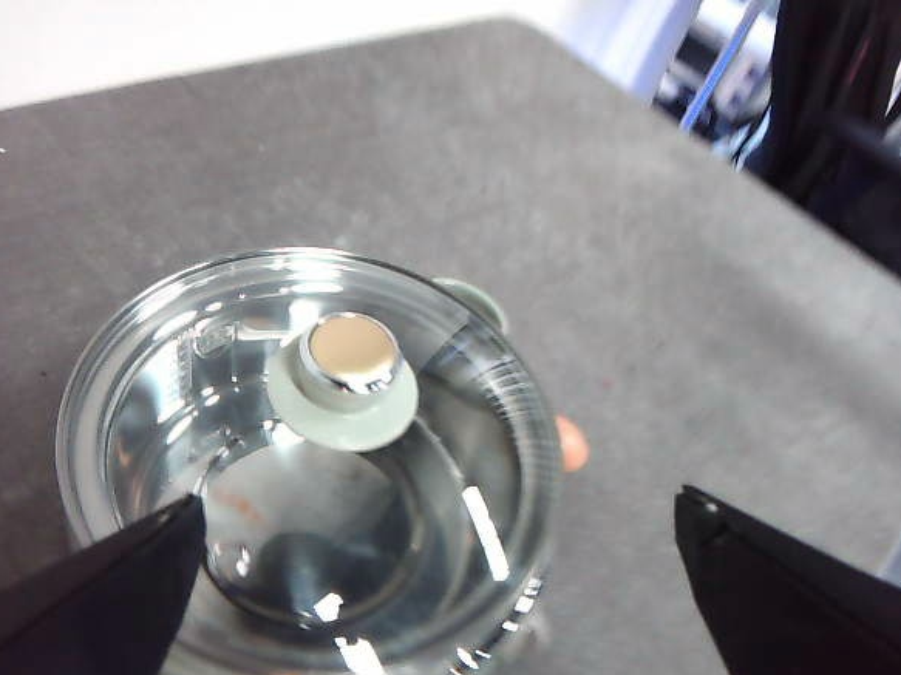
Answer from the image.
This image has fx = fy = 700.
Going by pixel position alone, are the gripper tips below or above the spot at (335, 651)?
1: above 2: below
1
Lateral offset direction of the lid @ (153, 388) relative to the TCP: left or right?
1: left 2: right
1
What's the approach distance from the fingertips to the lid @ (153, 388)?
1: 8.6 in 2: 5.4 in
1
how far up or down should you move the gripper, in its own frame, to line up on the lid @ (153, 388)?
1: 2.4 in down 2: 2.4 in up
1
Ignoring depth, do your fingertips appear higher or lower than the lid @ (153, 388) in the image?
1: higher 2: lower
2
